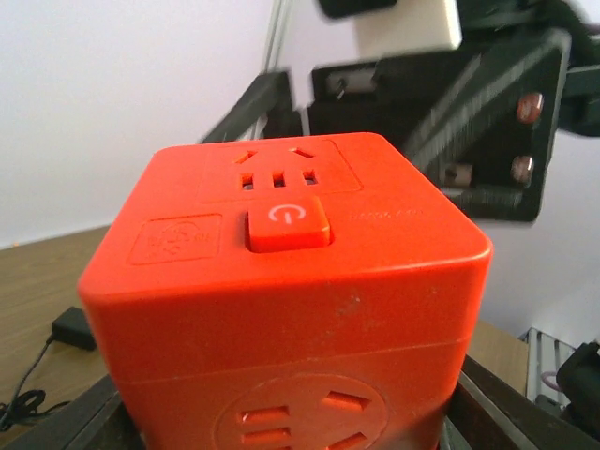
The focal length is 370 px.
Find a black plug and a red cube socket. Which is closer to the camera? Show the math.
Black plug: at (71, 330), depth ≈ 40.1 cm
Red cube socket: at (279, 290), depth ≈ 4.7 cm
Depths: 4.7 < 40.1
Closer to the camera: red cube socket
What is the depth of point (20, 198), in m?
0.551
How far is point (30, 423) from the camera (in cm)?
32.3
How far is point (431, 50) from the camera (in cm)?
15.2
